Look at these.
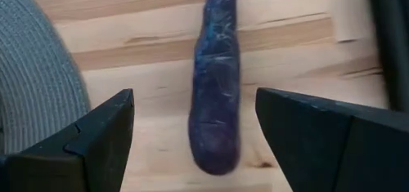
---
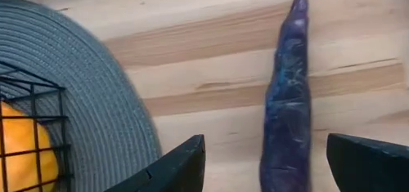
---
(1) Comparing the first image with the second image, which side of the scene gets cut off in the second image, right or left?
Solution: right
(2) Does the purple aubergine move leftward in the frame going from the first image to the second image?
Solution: no
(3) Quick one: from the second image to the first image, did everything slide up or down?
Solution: up
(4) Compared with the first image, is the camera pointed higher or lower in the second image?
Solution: higher
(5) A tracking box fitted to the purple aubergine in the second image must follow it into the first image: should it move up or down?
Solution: up
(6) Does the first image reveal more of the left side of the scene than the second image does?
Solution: no
